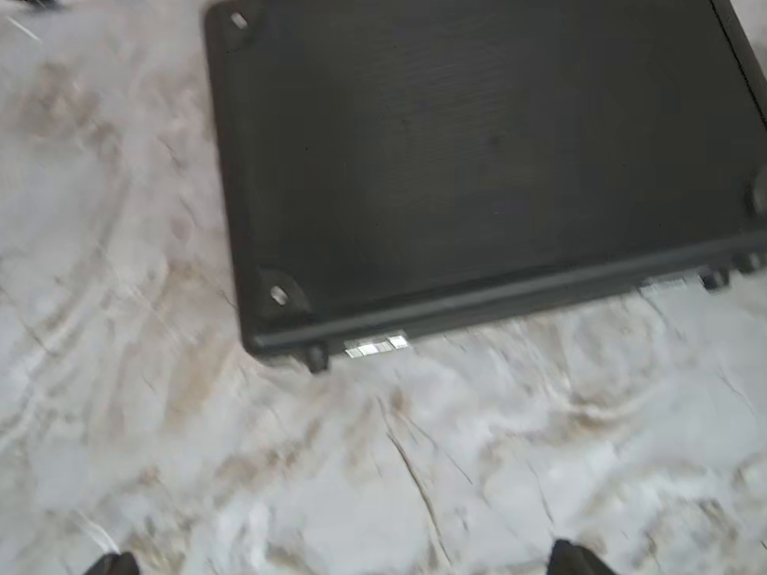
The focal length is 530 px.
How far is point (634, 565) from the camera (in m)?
0.272
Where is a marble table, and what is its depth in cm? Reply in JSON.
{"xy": [90, 423], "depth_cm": 31.0}
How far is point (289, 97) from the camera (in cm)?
28.5
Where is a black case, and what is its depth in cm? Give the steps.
Location: (498, 147)
Endpoints: (222, 195), (758, 63)
Apparent size = √((758 - 222)² + (195 - 63)²) = 552 px
True size ≈ 28.7 cm
Depth = focal length × true size / apparent size = 530 × 28.7 / 552 = 27.6 cm
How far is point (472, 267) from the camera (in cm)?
26.0
